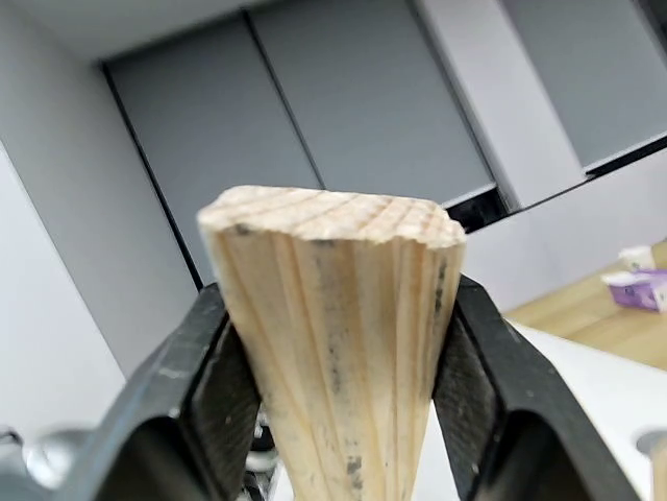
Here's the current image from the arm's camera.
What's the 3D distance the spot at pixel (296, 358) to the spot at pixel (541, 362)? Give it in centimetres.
4.6 cm.
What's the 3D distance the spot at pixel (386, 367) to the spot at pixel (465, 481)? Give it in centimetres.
2.6 cm.
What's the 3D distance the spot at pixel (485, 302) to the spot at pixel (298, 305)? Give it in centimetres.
4.0 cm.
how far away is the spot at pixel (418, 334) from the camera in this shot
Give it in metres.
0.064 m.
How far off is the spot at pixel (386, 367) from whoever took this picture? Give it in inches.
2.6 in.
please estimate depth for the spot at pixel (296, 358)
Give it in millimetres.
66 mm.
